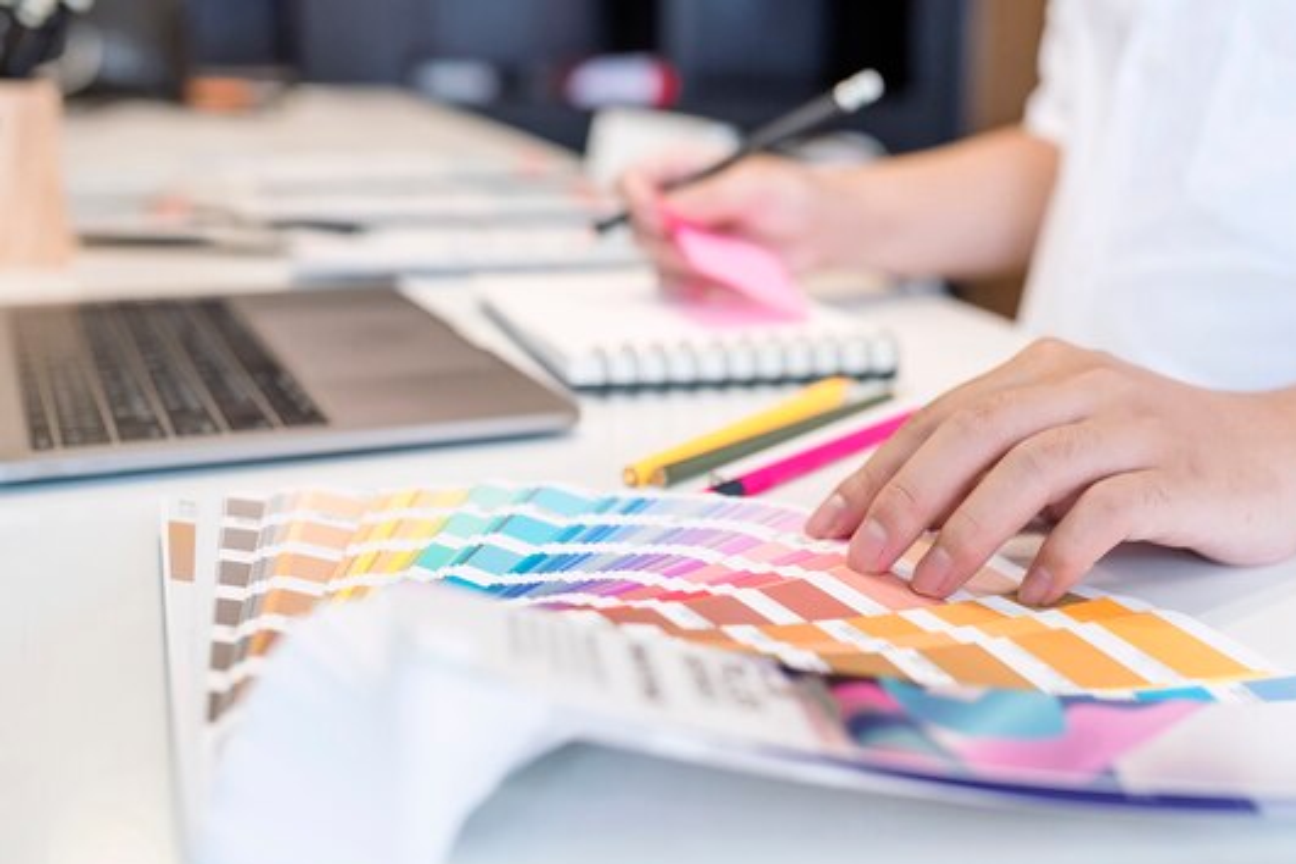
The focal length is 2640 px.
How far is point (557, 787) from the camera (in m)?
0.63
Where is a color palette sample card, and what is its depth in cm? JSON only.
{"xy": [799, 630], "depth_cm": 67.7}
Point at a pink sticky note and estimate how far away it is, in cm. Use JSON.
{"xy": [740, 269], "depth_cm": 101.3}
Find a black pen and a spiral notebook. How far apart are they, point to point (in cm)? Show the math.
Black pen: pixel (782, 130), depth ≈ 104.4 cm
Spiral notebook: pixel (677, 335), depth ≈ 95.5 cm
Difference across the image ≈ 9.5 cm
Depth difference = 104.4 − 95.5 = 8.9 cm
Straight-line distance = √(difference across the image² + depth difference²) = √(9.5² + 8.9²) = 13.0 cm
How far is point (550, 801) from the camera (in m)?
0.63
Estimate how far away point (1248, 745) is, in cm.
62.6
